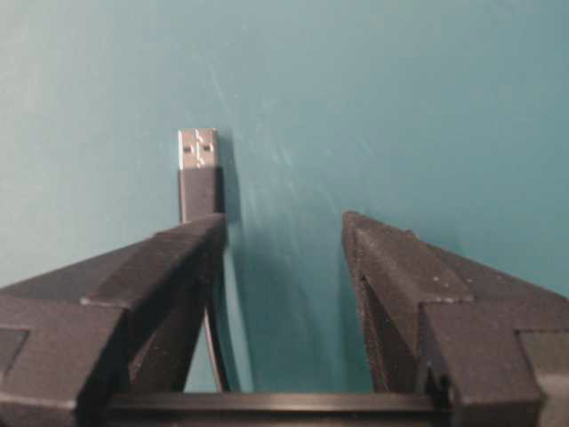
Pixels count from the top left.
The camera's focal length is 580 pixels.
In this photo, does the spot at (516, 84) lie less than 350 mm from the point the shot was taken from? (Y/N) Y
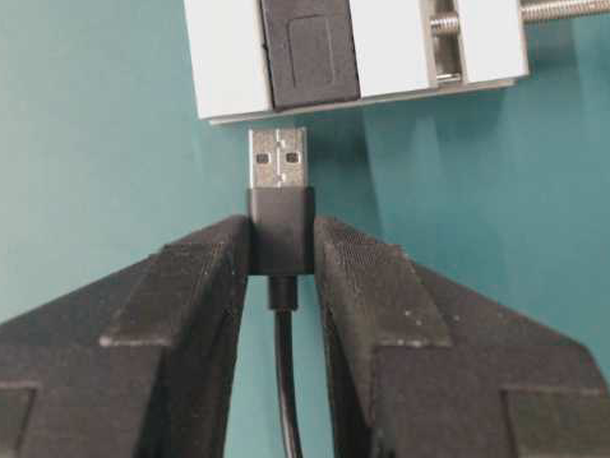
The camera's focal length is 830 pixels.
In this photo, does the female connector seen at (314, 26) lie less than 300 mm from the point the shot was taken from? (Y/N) Y
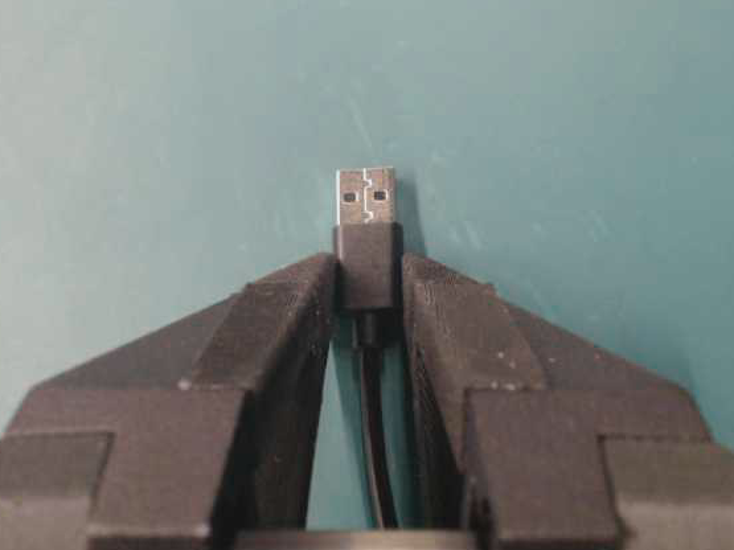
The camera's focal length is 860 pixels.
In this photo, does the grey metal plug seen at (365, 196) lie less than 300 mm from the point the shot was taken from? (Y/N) Y
